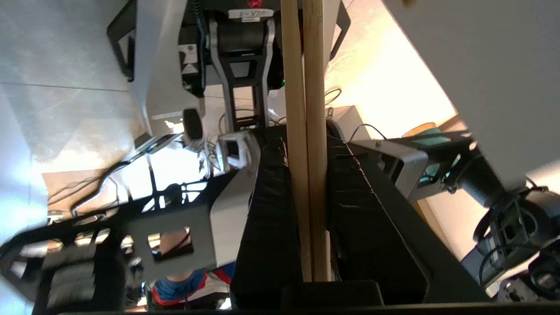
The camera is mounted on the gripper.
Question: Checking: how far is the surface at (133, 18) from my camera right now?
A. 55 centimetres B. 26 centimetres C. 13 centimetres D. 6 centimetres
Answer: A

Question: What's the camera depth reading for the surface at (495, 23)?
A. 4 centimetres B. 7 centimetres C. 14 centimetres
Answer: C

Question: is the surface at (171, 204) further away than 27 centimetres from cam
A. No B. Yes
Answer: B

